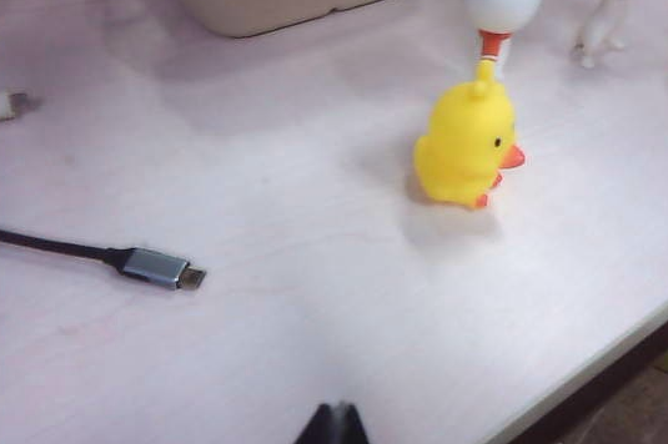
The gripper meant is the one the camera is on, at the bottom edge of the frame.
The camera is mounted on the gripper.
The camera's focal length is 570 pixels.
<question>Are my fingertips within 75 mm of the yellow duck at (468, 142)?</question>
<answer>No.</answer>
